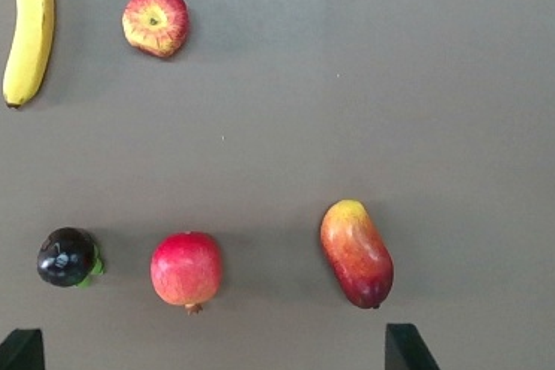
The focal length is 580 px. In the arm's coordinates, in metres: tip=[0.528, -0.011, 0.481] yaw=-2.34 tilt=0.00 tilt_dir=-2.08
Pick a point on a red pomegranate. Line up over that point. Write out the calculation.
Red pomegranate: at (187, 269)
Spot straight below the gripper: (246, 138)
Error right in the image ≈ -0.062 m
Error up in the image ≈ -0.127 m
Image right, in the arm's axes = (cos(yaw), sin(yaw)) = (cos(-2.34), sin(-2.34)) = (-0.696, -0.718)
Image up, in the arm's axes = (-sin(yaw), cos(yaw)) = (0.718, -0.696)
Move = error right × image right + error up × image up = -0.062 × (-0.696, -0.718) + (-0.127) × (0.718, -0.696) = (-0.048, 0.133) m
New position = tip + move = (0.528, -0.011) + (-0.048, 0.133) = (0.480, 0.122) m
Length of the move = √((-0.048)² + 0.133²) = 0.141 m
Lined up to begin with (within 0.02 m)? 0.141 ≥ 0.02, so no
